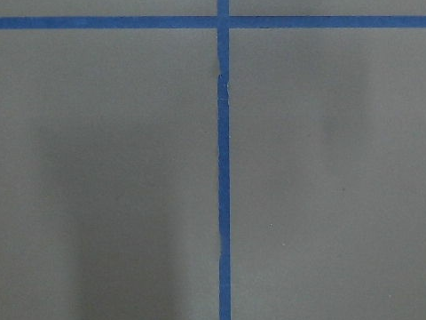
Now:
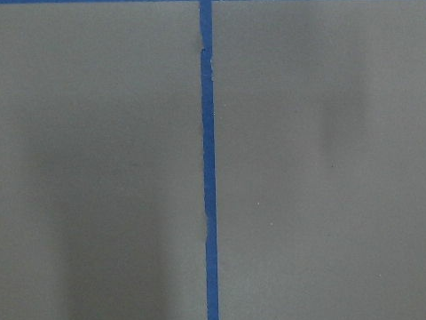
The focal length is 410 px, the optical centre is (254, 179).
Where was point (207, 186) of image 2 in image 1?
[221, 206]
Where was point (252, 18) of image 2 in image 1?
[268, 45]
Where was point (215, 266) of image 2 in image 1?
[228, 284]
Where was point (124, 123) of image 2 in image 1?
[143, 144]
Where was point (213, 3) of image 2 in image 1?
[230, 30]
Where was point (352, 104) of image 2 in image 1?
[364, 128]
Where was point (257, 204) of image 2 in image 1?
[270, 224]
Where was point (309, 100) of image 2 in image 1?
[322, 124]
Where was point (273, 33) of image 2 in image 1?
[288, 59]
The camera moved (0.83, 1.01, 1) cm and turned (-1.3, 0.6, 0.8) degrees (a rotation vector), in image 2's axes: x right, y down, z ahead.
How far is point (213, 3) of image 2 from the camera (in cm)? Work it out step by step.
Same point in image 1: (230, 30)
Lens distortion: small
Without the rotation = (230, 30) rotated by (1.3, -0.6, -0.8) degrees = (223, 20)
Disparity in y = 20 - 3 = 17 px
Pixels from centre = 20 - 179 = -159 px
Depth = (focal length × move down - pixels from centre × move ahead) / disparity = (410 × 1.01 - (-159) × 1) / 17 = (414.1 - (-159)) / 17 = 573.1 / 17 = 33.7 cm
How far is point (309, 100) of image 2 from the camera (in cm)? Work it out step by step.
Same point in image 1: (322, 124)
Lens distortion: small
Without the rotation = (322, 124) rotated by (1.3, -0.6, -0.8) degrees = (317, 114)
Disparity in y = 114 - 100 = 14 px
Pixels from centre = 114 - 179 = -65 px
Depth = (focal length × move down - pixels from centre × move ahead) / disparity = (410 × 1.01 - (-65) × 1) / 14 = (414.1 - (-65)) / 14 = 479.1 / 14 = 34.2 cm
